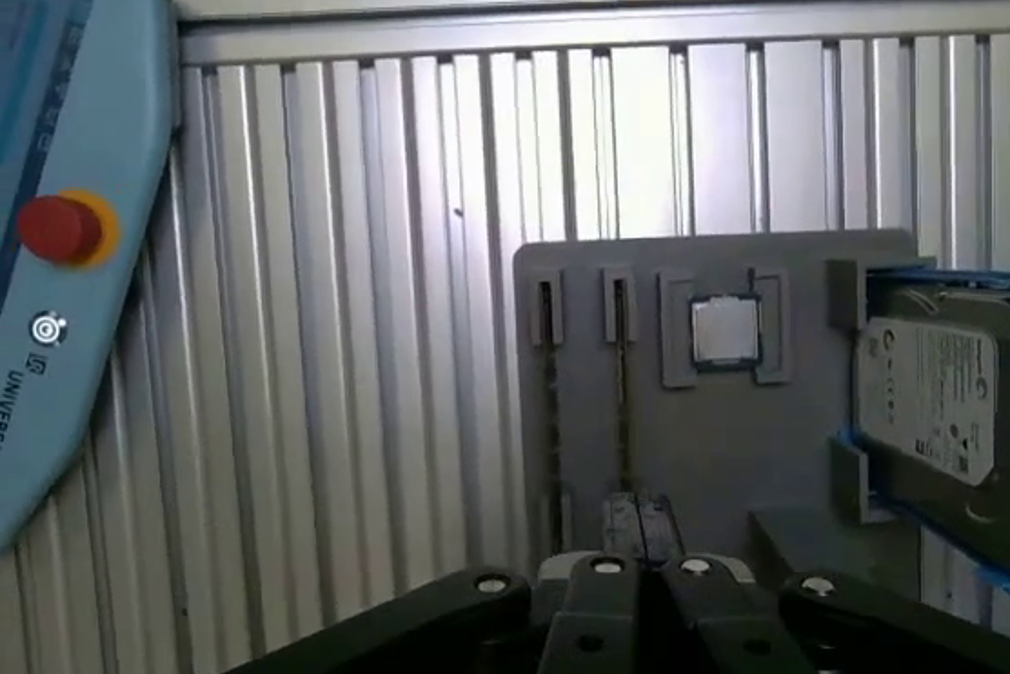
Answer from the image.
Operator: Compared with the red button, which side is the grey holder at pixel (709,455) on in the image, left or right?
[1] left
[2] right
Robot: [2] right
Operator: On screen, must the red button move down or up to reach the grey holder at pixel (709,455)?
[1] down
[2] up
Robot: [1] down
Operator: In terms of the image's left and right, which way does the ram go to reach the red button?
[1] right
[2] left
Robot: [2] left
Operator: Based on the image, is the small square chip less than 83mm across?
[1] Yes
[2] No
Robot: [1] Yes
